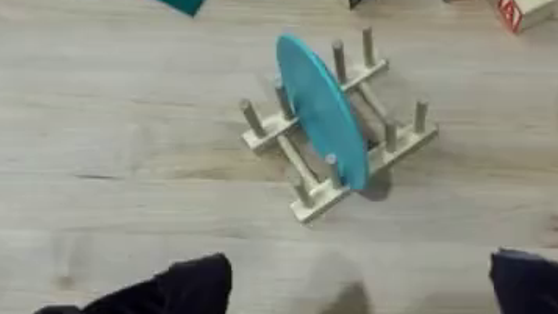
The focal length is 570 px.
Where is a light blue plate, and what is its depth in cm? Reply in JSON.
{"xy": [321, 105], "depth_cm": 37.5}
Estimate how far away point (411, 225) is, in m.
0.438
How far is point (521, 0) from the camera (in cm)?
44.0
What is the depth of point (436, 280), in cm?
42.9
